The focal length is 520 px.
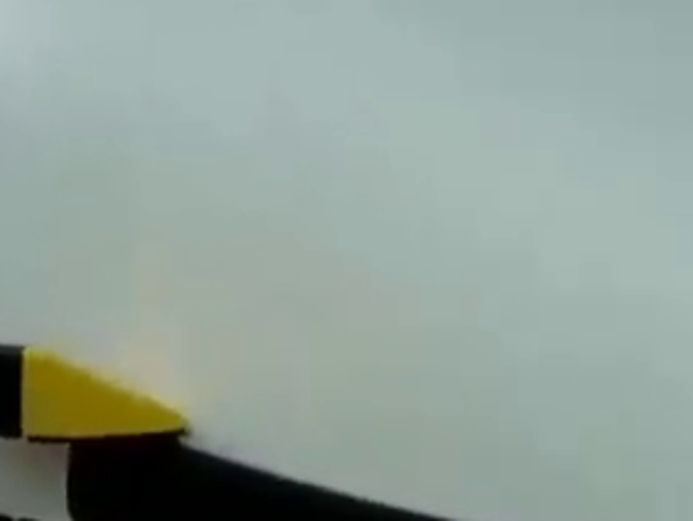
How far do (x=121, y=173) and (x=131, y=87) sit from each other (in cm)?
3.4

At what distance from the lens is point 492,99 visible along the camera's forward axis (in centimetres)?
14.5

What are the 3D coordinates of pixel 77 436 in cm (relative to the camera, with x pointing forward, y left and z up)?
(11.1, 6.5, -4.3)

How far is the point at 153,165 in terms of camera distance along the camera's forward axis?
162mm

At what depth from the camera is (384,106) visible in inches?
5.93

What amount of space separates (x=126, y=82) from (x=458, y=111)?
0.117 m

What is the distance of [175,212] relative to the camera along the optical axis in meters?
0.157

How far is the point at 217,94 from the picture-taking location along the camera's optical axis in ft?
0.532

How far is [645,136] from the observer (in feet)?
0.443

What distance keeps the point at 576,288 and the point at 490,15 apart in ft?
0.289

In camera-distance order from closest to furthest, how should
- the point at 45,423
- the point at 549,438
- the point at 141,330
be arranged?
the point at 45,423
the point at 549,438
the point at 141,330

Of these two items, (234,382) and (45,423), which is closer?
(45,423)

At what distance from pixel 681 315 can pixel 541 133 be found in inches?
2.56

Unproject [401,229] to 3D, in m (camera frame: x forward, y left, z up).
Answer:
(0.143, -0.015, 0.008)

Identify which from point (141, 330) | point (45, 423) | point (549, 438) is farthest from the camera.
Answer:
point (141, 330)

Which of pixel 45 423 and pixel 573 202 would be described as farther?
pixel 573 202

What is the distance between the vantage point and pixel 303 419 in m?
0.138

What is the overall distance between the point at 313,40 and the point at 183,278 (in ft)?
0.288

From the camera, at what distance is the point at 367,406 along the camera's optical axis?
136 millimetres

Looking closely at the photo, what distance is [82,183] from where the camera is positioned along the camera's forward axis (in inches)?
6.55

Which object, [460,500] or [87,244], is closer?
[460,500]

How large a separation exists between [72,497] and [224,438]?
5.2 centimetres

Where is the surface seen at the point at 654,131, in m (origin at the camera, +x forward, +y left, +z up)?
(0.135, -0.094, 0.040)
